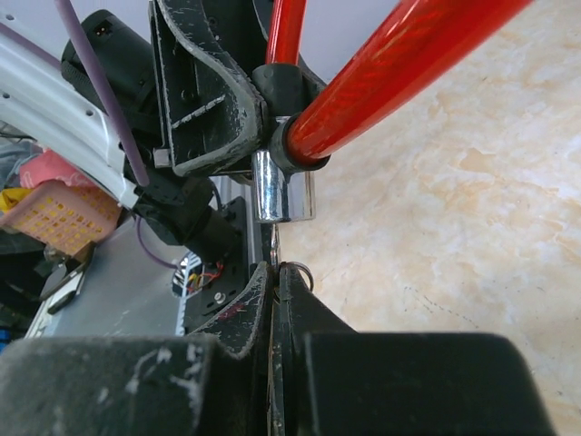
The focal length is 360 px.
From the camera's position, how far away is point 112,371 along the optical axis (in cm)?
3.2

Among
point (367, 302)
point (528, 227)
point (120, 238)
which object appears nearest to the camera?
point (528, 227)

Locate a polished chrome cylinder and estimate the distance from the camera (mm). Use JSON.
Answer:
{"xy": [281, 186], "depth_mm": 132}

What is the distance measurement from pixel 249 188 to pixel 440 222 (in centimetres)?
33.3

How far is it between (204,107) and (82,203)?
71.6 cm

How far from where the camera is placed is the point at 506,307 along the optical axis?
25.5cm

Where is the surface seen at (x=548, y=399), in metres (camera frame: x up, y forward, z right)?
(-0.107, 0.211, 0.155)

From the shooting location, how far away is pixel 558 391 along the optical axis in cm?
21.1

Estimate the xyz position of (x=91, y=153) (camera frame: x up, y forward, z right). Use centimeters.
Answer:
(7.1, 37.7, -21.2)

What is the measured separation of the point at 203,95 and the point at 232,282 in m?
0.301

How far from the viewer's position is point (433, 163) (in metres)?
0.384

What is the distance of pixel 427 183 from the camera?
37.1 centimetres

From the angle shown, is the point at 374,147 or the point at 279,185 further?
the point at 374,147

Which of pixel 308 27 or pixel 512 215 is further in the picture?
pixel 308 27

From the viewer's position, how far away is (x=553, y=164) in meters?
0.302

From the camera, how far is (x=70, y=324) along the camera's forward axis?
643 mm

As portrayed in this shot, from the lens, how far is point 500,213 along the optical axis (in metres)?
0.302

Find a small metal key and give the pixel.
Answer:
[276, 237]

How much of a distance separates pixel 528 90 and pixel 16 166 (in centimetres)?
90.3
